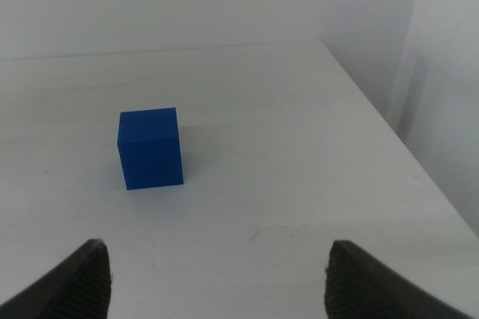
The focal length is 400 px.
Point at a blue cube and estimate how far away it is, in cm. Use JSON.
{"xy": [150, 148], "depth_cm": 33.0}
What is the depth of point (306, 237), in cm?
29.9
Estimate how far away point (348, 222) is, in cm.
30.9
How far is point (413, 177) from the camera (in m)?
0.348
